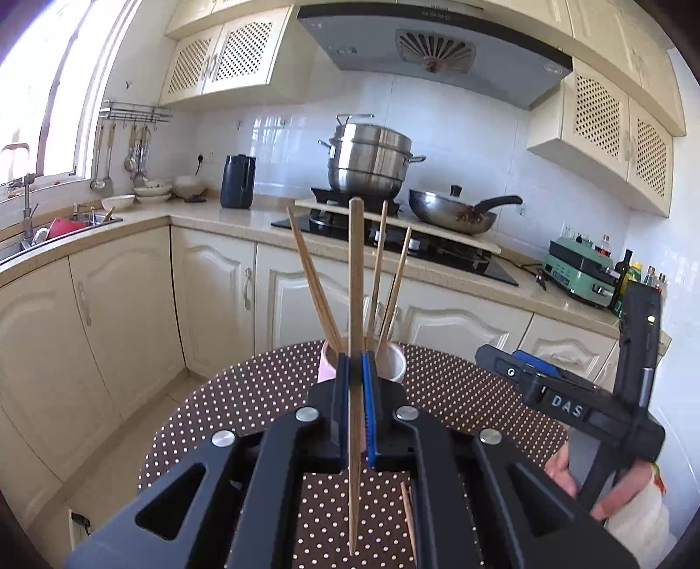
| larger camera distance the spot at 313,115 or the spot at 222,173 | the spot at 222,173 |
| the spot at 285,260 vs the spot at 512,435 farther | the spot at 285,260 |
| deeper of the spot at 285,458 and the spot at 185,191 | the spot at 185,191 |
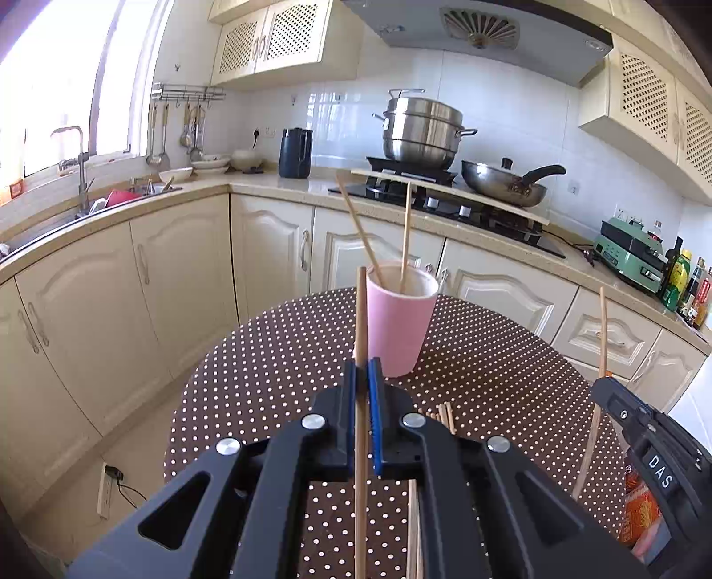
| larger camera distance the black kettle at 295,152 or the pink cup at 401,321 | the black kettle |
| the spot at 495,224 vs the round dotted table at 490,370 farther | the spot at 495,224 |
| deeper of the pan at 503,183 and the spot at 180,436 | the pan at 503,183 |
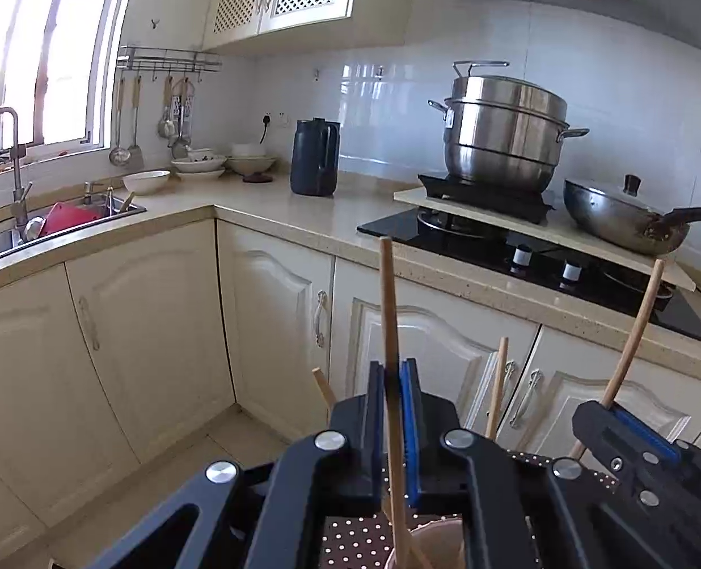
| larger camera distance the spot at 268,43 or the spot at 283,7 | the spot at 268,43 |
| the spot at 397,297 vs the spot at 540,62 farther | the spot at 540,62 |
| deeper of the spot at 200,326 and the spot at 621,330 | the spot at 200,326 |
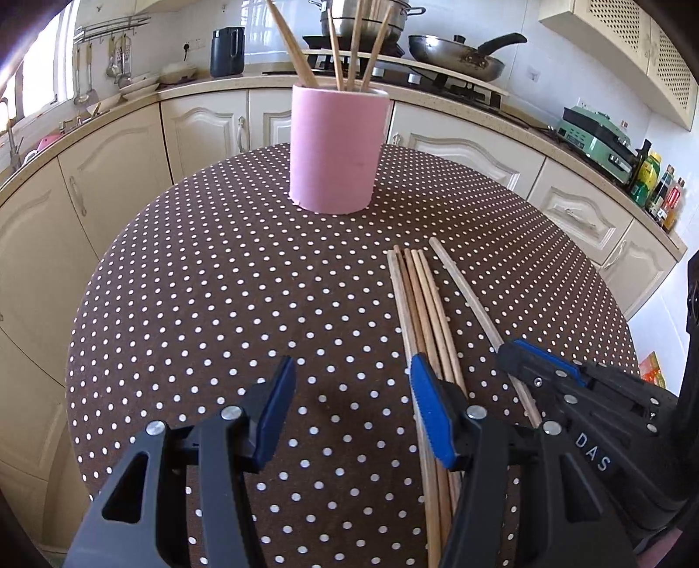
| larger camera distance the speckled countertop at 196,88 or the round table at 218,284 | the speckled countertop |
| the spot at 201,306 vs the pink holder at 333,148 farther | the pink holder at 333,148 |
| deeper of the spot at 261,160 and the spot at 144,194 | the spot at 144,194 |
